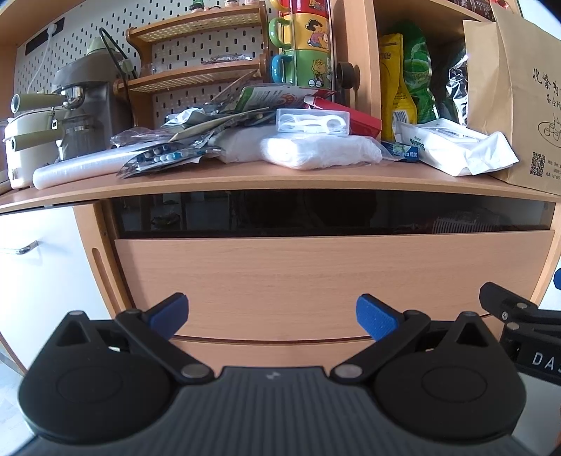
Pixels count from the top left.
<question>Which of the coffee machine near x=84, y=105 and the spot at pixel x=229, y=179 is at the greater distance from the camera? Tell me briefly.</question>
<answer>The coffee machine near x=84, y=105 is farther.</answer>
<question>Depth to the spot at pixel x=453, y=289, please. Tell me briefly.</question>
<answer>Around 30.6 cm.</answer>
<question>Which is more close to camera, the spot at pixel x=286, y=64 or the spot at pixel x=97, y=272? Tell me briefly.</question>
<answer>That's the spot at pixel x=97, y=272.</answer>
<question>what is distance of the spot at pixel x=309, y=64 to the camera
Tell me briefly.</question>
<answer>The spot at pixel x=309, y=64 sits about 37.1 cm away.</answer>
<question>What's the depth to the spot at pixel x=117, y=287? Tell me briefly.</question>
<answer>30.6 cm, roughly.</answer>
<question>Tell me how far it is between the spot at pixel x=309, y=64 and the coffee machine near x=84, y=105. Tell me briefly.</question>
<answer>Around 44.8 cm.</answer>
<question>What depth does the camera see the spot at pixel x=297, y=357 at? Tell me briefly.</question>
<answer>Roughly 35.1 cm.</answer>
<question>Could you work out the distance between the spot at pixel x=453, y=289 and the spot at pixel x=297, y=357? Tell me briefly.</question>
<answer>Around 25.1 cm.</answer>
